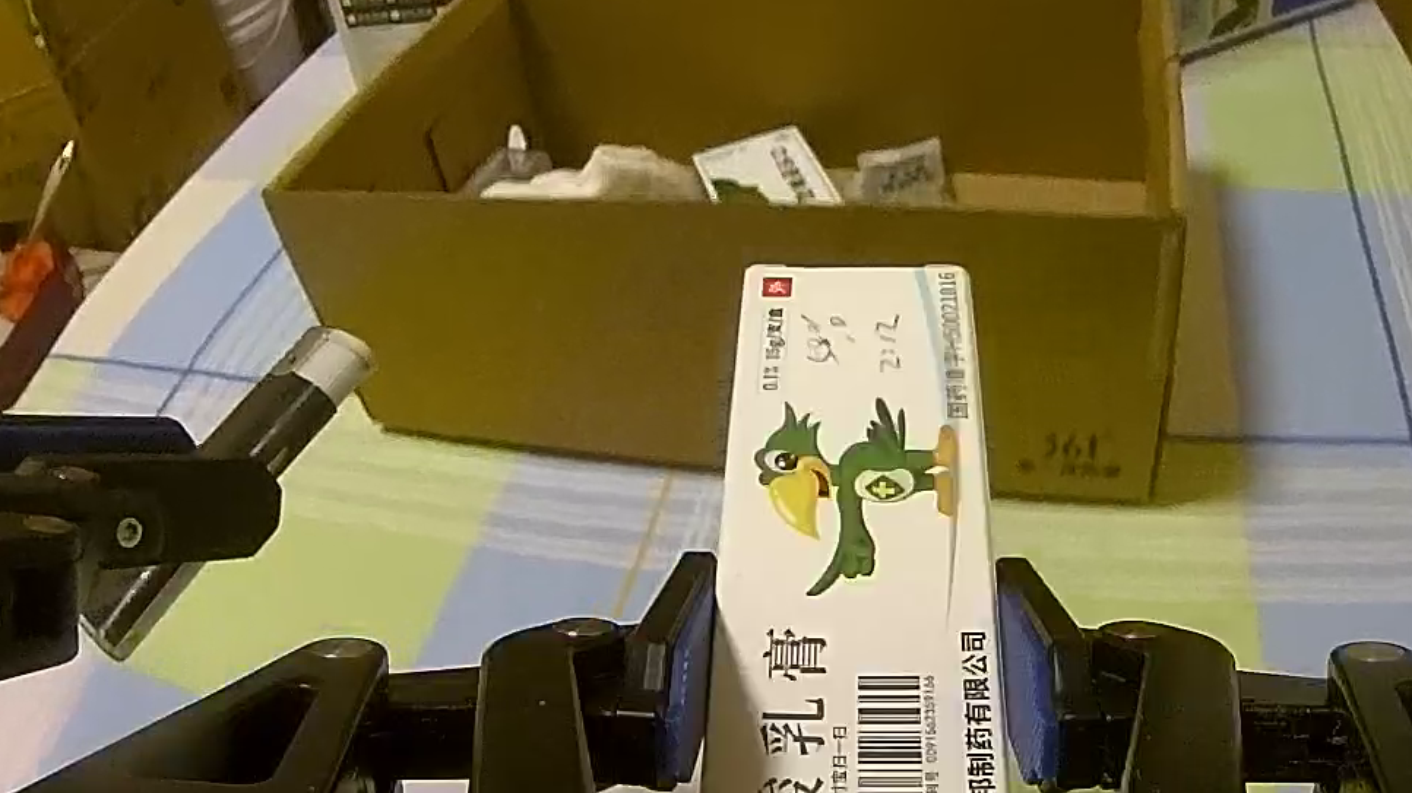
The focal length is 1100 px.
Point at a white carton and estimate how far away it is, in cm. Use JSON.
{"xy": [852, 749], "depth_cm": 12.0}
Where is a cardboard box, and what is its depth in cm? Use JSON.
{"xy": [510, 320], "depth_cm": 39.3}
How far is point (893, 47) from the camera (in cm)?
52.4
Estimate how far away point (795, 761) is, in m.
0.12
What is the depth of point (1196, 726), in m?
0.08
